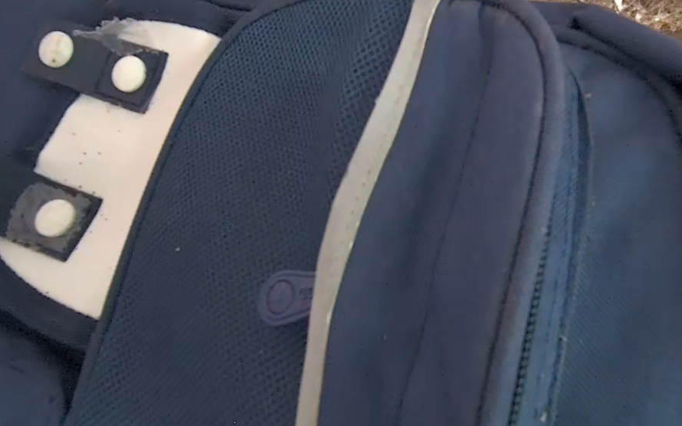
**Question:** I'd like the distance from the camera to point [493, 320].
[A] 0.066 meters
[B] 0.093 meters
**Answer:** [B]

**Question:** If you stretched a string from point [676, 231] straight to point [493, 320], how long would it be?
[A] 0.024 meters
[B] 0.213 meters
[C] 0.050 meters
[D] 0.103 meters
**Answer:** [C]

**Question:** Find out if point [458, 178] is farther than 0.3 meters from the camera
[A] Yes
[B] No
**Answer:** [B]

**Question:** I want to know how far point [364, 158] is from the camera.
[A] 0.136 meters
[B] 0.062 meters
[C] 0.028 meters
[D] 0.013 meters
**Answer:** [A]

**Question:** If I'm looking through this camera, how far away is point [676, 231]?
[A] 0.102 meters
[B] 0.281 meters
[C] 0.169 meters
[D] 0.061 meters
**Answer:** [A]

